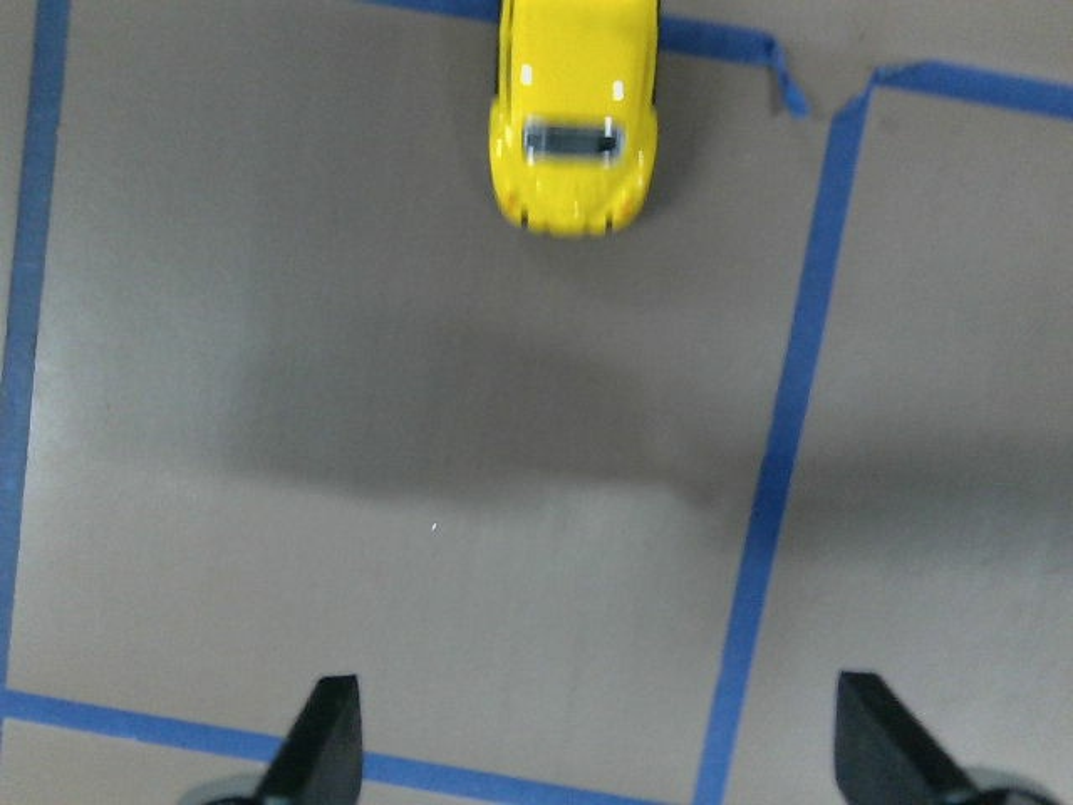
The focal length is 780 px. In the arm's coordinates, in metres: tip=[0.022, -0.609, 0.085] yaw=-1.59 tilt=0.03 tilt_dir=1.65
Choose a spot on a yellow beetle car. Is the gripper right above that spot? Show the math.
Yellow beetle car: pixel (572, 126)
Where the gripper would land: (588, 555)
Gap right in the image ≈ -0.004 m
Gap up in the image ≈ 0.126 m
Image right, in the arm's axes = (cos(yaw), sin(yaw)) = (cos(-1.59), sin(-1.59)) = (-0.019, -1.000)
Image up, in the arm's axes = (-sin(yaw), cos(yaw)) = (1.000, -0.019)
Move = gap right × image right + gap up × image up = -0.004 × (-0.019, -1.000) + 0.126 × (1.000, -0.019) = (0.126, 0.002) m
Target = tip + move = (0.022, -0.609) + (0.126, 0.002) = (0.148, -0.607) m
Distance to move = √(0.126² + 0.002²) = 0.126 m
Lined up (within 0.02 m)? 0.126 ≥ 0.02, so no
